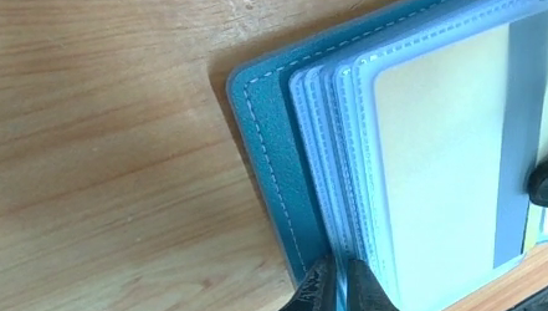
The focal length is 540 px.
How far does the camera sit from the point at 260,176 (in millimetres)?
128

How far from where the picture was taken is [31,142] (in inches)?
4.29

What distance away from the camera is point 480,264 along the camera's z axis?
0.160m

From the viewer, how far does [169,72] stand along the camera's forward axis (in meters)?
0.114

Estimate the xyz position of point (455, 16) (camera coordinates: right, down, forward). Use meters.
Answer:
(0.040, -0.031, 0.117)

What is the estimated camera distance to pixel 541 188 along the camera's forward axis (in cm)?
14.4

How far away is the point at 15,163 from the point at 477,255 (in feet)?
0.409

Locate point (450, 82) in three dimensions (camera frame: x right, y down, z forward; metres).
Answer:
(0.041, -0.017, 0.123)

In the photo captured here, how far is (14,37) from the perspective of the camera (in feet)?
0.332

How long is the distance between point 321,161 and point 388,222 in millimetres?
27

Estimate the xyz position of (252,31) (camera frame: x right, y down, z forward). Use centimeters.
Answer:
(-0.4, -2.6, 11.7)

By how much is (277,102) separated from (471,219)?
0.226 feet

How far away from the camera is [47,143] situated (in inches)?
4.34

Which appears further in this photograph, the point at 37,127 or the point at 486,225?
the point at 486,225

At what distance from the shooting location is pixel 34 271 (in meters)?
0.120

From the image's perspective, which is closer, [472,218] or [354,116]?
[354,116]

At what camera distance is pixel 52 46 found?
104 mm

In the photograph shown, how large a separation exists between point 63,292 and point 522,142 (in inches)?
4.77

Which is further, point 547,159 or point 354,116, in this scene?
point 547,159

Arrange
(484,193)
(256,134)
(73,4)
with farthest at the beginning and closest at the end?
(484,193)
(256,134)
(73,4)

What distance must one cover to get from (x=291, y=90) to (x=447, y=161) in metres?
0.046

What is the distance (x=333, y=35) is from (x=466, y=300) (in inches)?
4.77

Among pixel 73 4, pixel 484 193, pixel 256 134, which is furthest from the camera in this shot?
pixel 484 193
